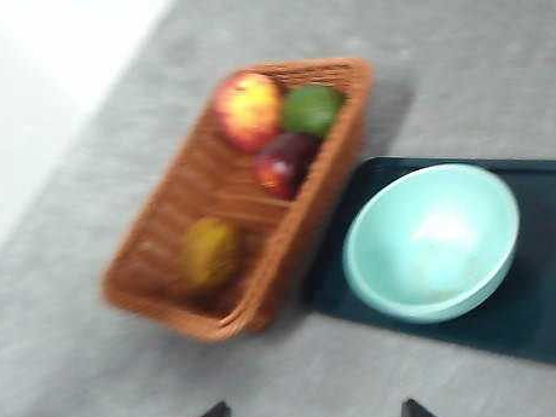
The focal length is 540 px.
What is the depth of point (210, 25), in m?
0.799
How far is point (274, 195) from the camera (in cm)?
50.9
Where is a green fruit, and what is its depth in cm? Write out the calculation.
Pixel: (310, 109)
Edge pixels: (306, 133), (318, 84)
Span in pixels = √((318 - 306)² + (133 - 84)²) = 50 px
Physical span ≈ 4.7 cm
Depth = focal length × physical span / span in pixels = 540 × 4.7 / 50 = 50.8 cm
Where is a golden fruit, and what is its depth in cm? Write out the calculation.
Pixel: (210, 250)
Edge pixels: (209, 218), (209, 290)
Span in pixels = 290 - 218 = 72 px
Physical span ≈ 6.6 cm
Depth = focal length × physical span / span in pixels = 540 × 6.6 / 72 = 49.5 cm
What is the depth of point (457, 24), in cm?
55.8
